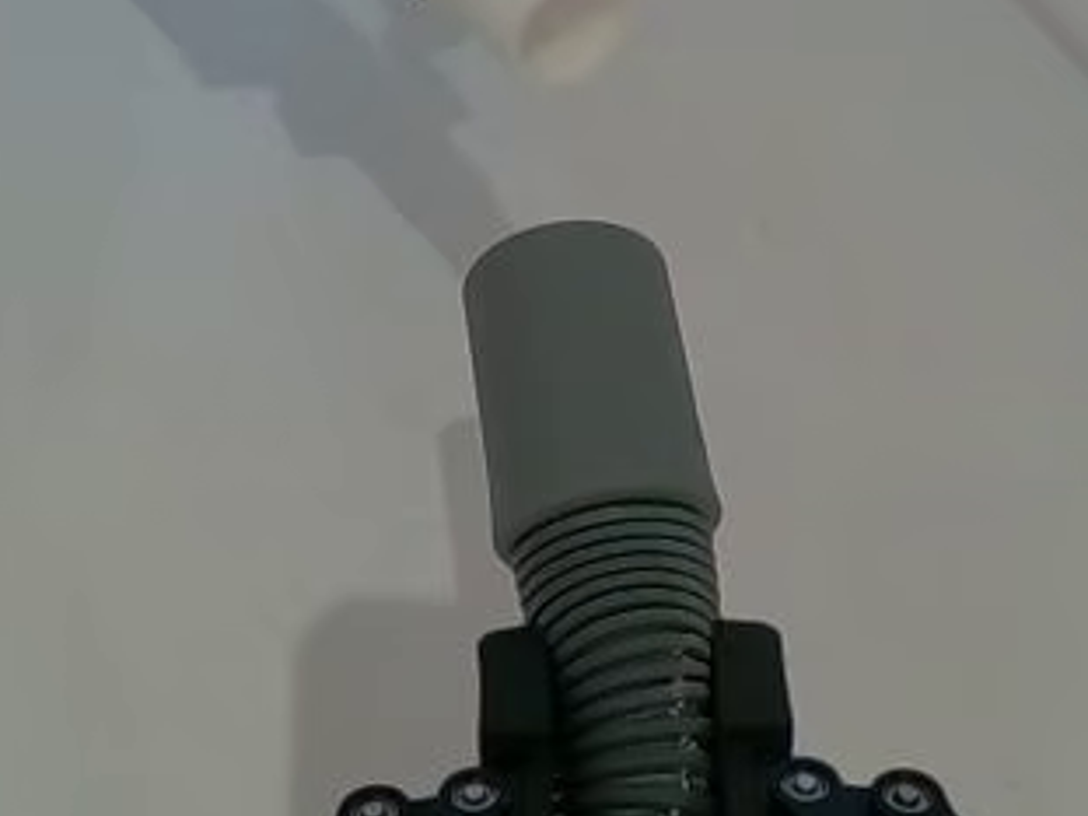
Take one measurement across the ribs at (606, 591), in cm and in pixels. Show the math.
Real size ~ 2.4 cm
Opposite edges: (521, 603), (716, 577)
Apparent size = sqrt((716 - 521)**2 + (603 - 577)**2) = 197 px
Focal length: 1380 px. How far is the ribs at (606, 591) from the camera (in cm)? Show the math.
Depth = focal length * real size / apparent size = 1380 * 2.4 / 197 = 16.8 cm
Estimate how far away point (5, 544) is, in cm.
26.2
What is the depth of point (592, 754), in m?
0.16
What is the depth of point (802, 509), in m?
0.34
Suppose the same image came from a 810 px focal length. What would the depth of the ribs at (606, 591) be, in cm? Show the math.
Depth = focal length * real size / apparent size = 810 * 2.4 / 197 = 9.9 cm
